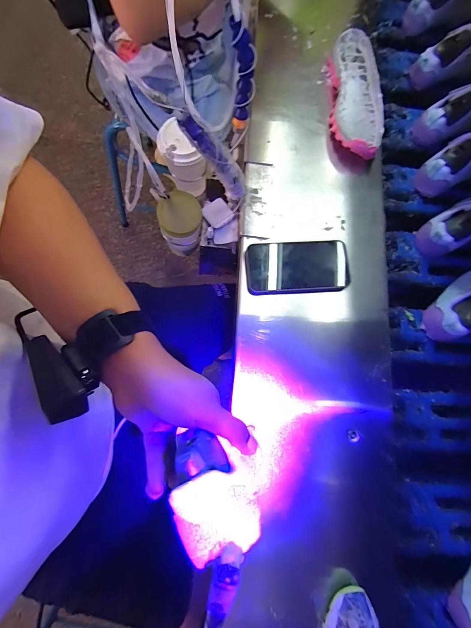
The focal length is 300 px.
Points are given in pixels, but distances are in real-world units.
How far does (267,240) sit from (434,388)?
1.235ft

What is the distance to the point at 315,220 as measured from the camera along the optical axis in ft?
1.642

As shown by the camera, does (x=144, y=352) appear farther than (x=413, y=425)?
No

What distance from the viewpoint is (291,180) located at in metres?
0.520

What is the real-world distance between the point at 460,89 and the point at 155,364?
740 millimetres

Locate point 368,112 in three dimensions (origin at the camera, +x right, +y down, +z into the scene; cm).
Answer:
(24.5, -37.1, 55.4)

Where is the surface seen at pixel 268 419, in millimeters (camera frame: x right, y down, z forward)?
(67, 212, 603)

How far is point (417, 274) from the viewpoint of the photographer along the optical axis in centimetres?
54.5

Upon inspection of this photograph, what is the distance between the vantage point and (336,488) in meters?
0.527

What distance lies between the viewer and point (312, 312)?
0.559 meters

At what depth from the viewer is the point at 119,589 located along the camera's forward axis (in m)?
0.482

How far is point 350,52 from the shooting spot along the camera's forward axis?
56.8 cm

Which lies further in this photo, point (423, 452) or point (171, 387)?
point (423, 452)

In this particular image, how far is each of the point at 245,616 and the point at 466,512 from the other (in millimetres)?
405

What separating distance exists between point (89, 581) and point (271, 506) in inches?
12.45

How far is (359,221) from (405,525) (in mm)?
490

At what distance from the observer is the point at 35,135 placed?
0.830 ft

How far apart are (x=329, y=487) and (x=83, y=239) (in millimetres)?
549

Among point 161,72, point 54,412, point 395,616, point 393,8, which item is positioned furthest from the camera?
point 393,8

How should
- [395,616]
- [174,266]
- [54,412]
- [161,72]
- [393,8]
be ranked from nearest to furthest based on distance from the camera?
[54,412], [395,616], [161,72], [393,8], [174,266]

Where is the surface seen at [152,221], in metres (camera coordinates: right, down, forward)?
(-0.350, -0.392, 1.271)

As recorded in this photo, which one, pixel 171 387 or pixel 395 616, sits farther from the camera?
pixel 395 616

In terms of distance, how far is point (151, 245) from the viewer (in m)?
1.268
